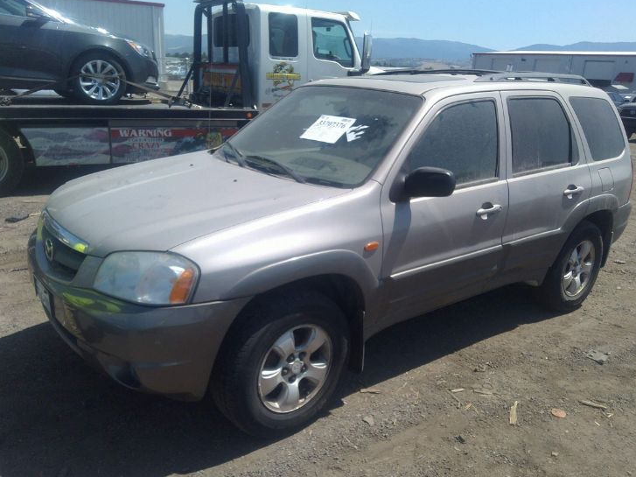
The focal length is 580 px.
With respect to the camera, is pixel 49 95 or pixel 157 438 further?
pixel 49 95

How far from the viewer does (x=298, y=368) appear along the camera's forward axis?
3.09m

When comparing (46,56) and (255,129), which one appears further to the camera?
(46,56)

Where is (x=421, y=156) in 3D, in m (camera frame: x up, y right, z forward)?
(0.49, 0.61, 3.47)

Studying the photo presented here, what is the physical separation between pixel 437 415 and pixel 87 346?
1985 millimetres

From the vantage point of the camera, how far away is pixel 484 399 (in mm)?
3605

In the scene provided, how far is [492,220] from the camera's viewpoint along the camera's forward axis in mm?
3825

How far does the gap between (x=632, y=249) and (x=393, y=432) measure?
5073 mm

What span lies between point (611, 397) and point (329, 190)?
90.3 inches

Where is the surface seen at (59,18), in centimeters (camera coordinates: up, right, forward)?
(289, -341, 780)

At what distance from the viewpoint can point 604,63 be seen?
41.2 metres

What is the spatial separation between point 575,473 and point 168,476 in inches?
81.2

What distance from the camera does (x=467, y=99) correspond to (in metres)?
3.80

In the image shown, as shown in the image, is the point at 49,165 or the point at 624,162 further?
the point at 49,165

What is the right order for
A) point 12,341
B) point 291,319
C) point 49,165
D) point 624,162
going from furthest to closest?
point 49,165 > point 624,162 > point 12,341 > point 291,319

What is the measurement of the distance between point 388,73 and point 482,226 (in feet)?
6.12

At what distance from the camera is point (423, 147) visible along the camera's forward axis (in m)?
3.49

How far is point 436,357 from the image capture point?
161 inches

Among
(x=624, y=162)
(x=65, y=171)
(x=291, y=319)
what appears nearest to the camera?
(x=291, y=319)

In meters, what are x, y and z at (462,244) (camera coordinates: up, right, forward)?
(-0.04, 0.92, 3.69)

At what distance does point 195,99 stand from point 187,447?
7.96 m

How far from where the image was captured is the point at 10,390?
3366 mm

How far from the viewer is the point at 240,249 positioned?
2.70m
